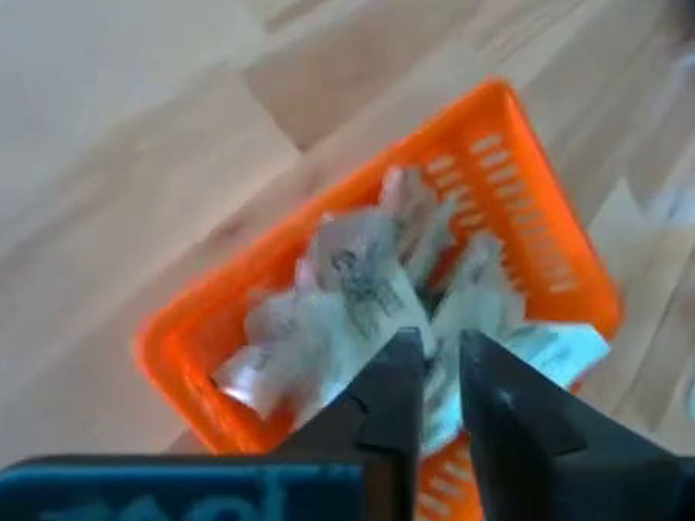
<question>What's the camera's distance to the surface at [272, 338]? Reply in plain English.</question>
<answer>The distance from the camera to the surface at [272, 338] is 17.5 centimeters.</answer>
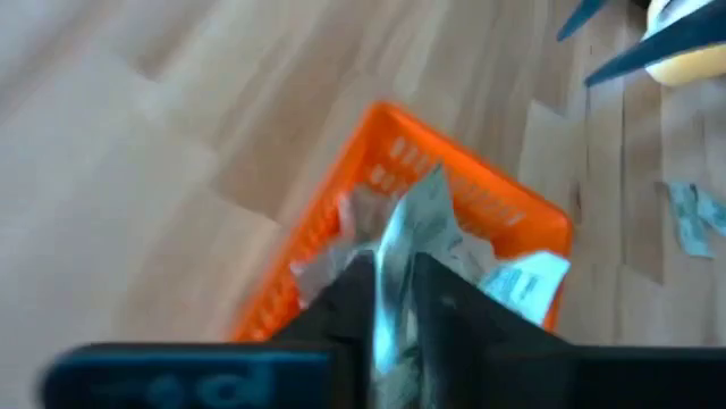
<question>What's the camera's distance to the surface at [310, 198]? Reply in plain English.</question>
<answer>The distance from the camera to the surface at [310, 198] is 20.6 centimeters.</answer>
